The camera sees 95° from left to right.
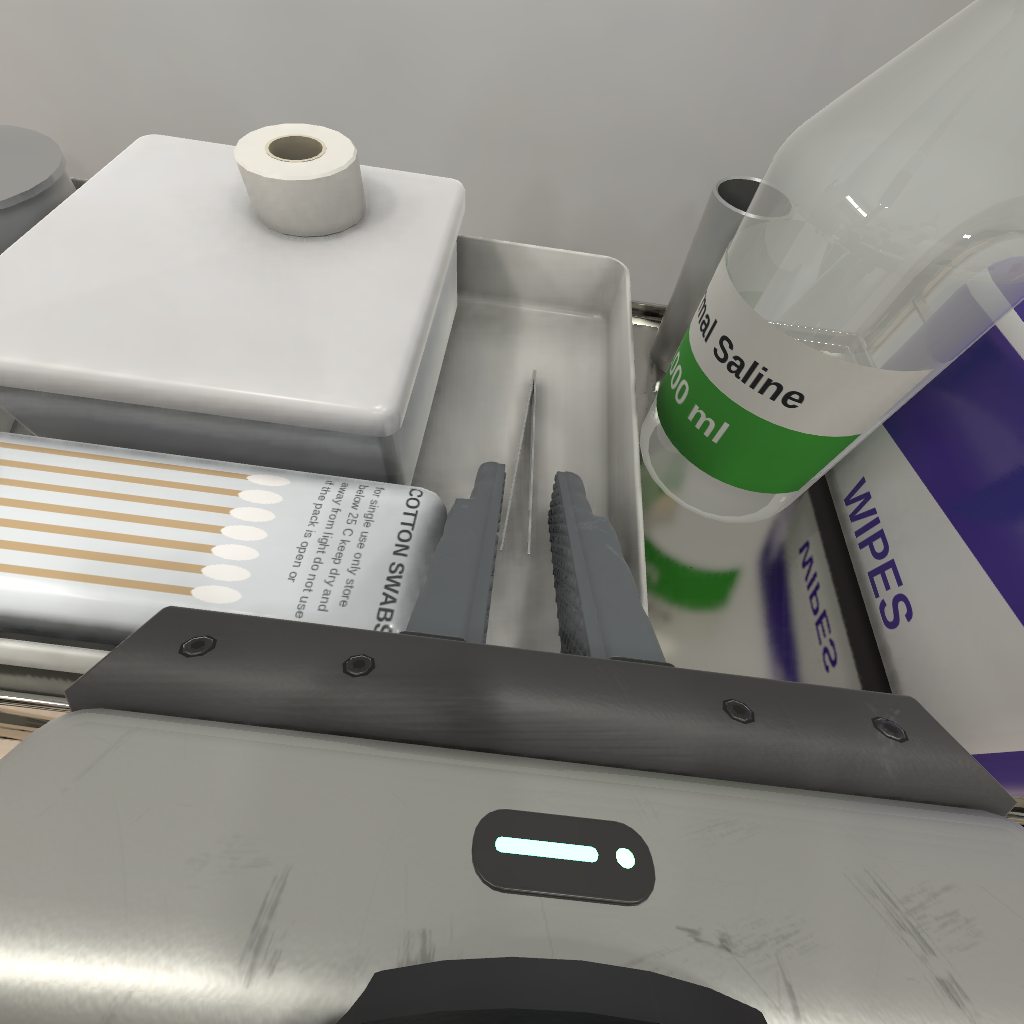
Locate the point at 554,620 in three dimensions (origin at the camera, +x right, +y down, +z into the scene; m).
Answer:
(0.019, 0.049, 0.211)

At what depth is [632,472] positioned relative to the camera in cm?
20.9

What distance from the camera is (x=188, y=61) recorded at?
32.0 centimetres

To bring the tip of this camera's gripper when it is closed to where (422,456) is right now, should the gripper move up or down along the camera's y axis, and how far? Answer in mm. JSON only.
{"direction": "up", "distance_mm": 21}

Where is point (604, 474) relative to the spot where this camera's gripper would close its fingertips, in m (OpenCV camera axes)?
(0.044, -0.012, 0.047)

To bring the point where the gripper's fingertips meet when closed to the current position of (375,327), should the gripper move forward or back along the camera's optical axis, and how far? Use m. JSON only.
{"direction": "back", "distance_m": 0.020}

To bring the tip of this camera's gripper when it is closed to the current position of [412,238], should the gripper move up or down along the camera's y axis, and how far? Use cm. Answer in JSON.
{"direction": "up", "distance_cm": 12.2}

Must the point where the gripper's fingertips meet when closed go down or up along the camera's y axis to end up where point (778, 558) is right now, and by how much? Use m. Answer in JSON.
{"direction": "down", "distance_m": 0.033}

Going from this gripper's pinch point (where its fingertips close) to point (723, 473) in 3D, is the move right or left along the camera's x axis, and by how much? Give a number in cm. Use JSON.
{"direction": "right", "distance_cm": 9.1}

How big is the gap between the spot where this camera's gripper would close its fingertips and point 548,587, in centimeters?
4.7

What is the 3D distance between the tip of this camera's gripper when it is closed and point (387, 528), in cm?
6.6

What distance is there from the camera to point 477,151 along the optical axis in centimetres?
34.8

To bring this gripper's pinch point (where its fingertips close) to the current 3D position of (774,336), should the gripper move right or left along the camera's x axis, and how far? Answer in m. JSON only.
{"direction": "right", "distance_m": 0.085}

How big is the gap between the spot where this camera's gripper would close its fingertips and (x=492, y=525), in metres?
0.065

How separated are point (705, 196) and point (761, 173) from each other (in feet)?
0.126

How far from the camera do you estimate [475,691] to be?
0.069 meters

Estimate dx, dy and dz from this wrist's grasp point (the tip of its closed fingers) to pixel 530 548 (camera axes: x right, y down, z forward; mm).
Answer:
(2, 27, 21)

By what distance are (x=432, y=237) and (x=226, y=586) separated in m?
0.180

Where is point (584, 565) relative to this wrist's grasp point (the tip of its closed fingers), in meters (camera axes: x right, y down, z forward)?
(0.013, 0.024, -0.078)

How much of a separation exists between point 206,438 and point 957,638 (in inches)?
12.01
